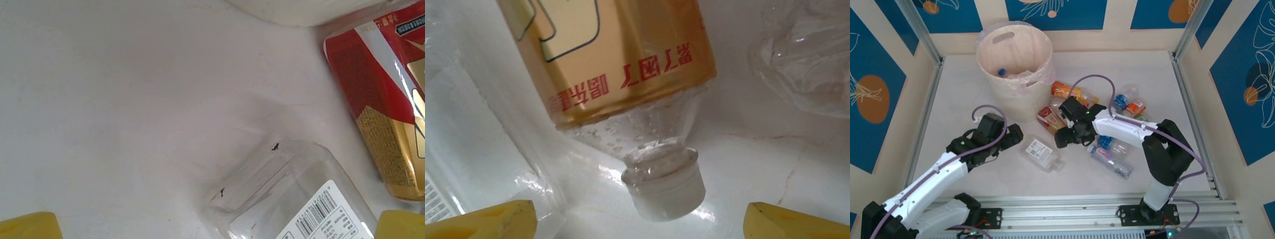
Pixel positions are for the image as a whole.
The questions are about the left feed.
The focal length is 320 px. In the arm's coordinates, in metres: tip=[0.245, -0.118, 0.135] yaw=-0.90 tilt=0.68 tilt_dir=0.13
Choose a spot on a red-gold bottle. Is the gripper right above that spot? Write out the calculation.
Red-gold bottle: at (406, 102)
Where the gripper would land: (146, 185)
Offset right in the image ≈ 0.163 m
Offset up in the image ≈ 0.052 m
Image right, in the arm's axes = (cos(yaw), sin(yaw)) = (cos(-0.90), sin(-0.90)) = (0.622, -0.783)
Image up, in the arm's axes = (-sin(yaw), cos(yaw)) = (0.783, 0.622)
Move = offset right * image right + offset up * image up = 0.163 * (0.622, -0.783) + 0.052 * (0.783, 0.622) = (0.142, -0.095) m
Goal = tip + move = (0.245, -0.118) + (0.142, -0.095) = (0.387, -0.213) m
Length of the move = sqrt(0.142^2 + (-0.095)^2) = 0.171 m
Lined up (within 0.02 m)? 0.171 >= 0.02, so no
